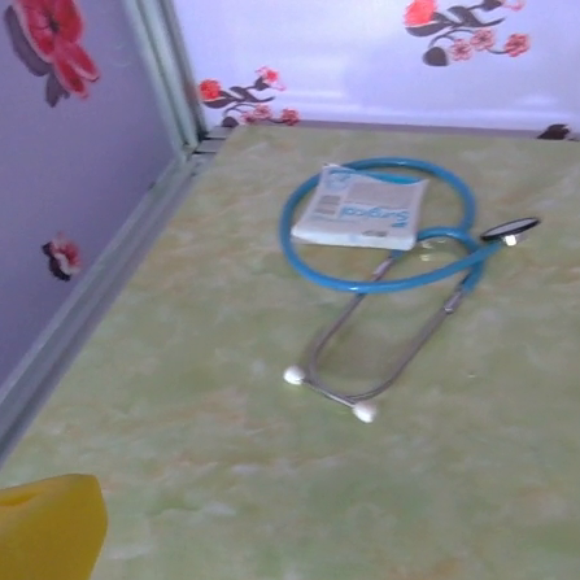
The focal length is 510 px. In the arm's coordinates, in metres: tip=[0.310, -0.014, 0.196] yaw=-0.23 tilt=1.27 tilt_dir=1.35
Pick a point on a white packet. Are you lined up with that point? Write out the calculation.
White packet: pixel (361, 208)
Going straight down, the gripper lands: below the image
Offset right in the image ≈ -0.005 m
Offset up in the image ≈ 0.310 m
Image right, in the arm's axes = (cos(yaw), sin(yaw)) = (cos(-0.23), sin(-0.23)) = (0.974, -0.228)
Image up, in the arm's axes = (-sin(yaw), cos(yaw)) = (0.228, 0.974)
Move = offset right × image right + offset up × image up = -0.005 × (0.974, -0.228) + 0.310 × (0.228, 0.974) = (0.066, 0.303) m
Target = tip + move = (0.310, -0.014) + (0.066, 0.303) = (0.376, 0.289) m
Distance to move = √(0.066² + 0.303²) = 0.310 m
Lined up (within 0.02 m)? 0.310 ≥ 0.02, so no
